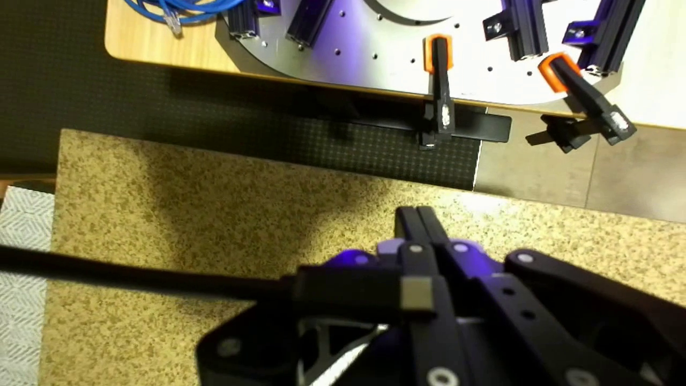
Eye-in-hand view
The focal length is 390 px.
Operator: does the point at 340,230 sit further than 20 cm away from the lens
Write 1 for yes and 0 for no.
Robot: 1
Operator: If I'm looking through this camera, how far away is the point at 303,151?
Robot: 135 cm.
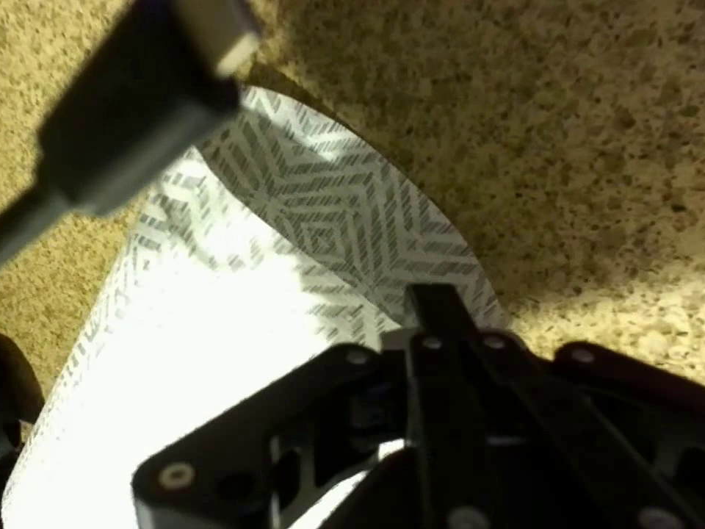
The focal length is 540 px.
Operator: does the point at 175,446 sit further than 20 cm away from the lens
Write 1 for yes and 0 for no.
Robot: 0
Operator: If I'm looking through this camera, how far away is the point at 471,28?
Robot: 20 cm.
